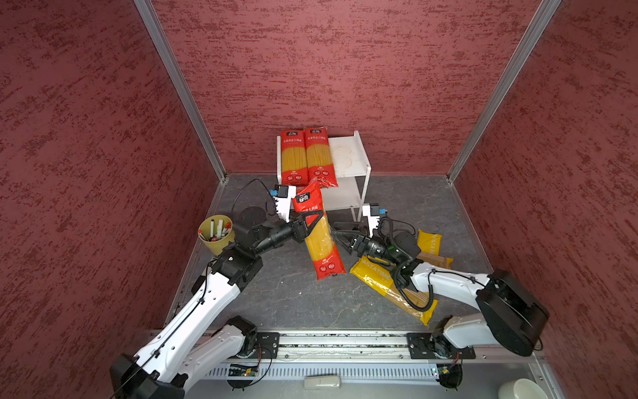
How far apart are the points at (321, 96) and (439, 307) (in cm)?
88.1
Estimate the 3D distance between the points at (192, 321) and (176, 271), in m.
0.576
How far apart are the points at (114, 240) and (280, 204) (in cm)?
46.2
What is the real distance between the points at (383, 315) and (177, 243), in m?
0.795
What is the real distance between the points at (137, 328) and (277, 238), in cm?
55.1
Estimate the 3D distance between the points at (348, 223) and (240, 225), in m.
0.334
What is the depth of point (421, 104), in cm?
96.6
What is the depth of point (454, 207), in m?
1.118
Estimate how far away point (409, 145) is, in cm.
112.1
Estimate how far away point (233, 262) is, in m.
0.513
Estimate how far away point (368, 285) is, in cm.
87.2
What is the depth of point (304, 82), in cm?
89.0
